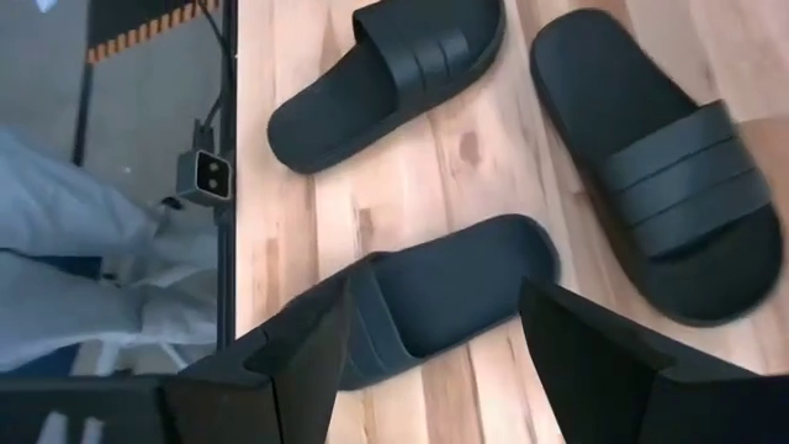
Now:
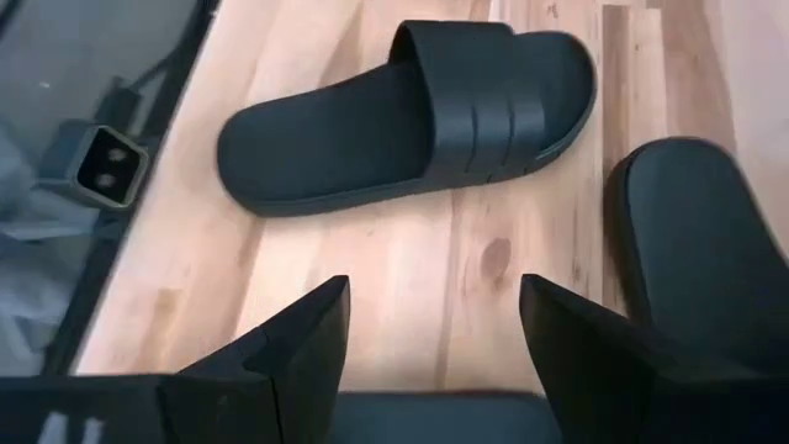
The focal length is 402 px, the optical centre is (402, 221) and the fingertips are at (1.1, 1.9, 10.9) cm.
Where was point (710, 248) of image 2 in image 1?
[604, 82]
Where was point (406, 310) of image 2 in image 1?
[419, 198]
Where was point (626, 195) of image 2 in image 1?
[537, 70]
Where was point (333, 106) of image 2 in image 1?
[331, 85]
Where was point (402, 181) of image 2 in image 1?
[385, 118]
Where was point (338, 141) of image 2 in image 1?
[340, 107]
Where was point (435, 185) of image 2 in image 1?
[411, 113]
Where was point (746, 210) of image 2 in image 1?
[628, 48]
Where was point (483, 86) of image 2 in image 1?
[416, 34]
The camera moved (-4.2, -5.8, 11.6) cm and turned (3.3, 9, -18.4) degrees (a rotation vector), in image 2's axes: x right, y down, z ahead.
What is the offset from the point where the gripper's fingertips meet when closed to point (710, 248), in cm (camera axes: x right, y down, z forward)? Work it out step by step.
Match in image 1: (604, 82)
Lens distortion: small
Corrected for the turn = (604, 82) rotated by (-3.3, -9, 18.4) degrees = (555, 171)
Parallax in x = 555 - 710 = -155 px
Pixels from centre = 555 - 402 = 153 px
Depth = (focal length * move right - pixels from centre * move ahead) / parallax = (402 * (-4.2) - 153 * 11.6) / (-155) = (-1688.4 - 1774.8) / (-155) = -3463.2 / (-155) = 22.3 cm
Right of the camera ≈ 17.3 cm
Down from the camera ≈ 1.5 cm
From the fingertips = (right, down, depth) - fingertips = (17.3, 1.5, 22.3) - (1.1, 1.9, 10.9) = (16.2, -0.4, 11.4) cm
Between the fingers? no
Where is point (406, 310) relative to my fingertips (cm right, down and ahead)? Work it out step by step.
Match in image 1: (419, 198)
Lens distortion: small
Corrected for the turn = (419, 198) rotated by (-3.3, -9, 18.4) degrees = (359, 217)
Parallax in y = 217 - 310 = -93 px
Pixels from centre = 217 - 221 = -4 px
Depth = (focal length * move down - pixels from centre * move ahead) / parallax = (402 * (-5.8) - (-4) * 11.6) / (-93) = (-2331.6 - (-46.4)) / (-93) = -2285.2 / (-93) = 24.6 cm
Right of the camera = (x - centre x) * depth / focal length = (406 - 402) * 24.6 / 402 = 0.2 cm
Down from the camera = (y - centre y) * depth / focal length = (310 - 221) * 24.6 / 402 = 5.4 cm
From the fingertips = (right, down, depth) - fingertips = (0.2, 5.4, 24.6) - (1.1, 1.9, 10.9) = (-0.9, 3.5, 13.7) cm
Between the fingers? no
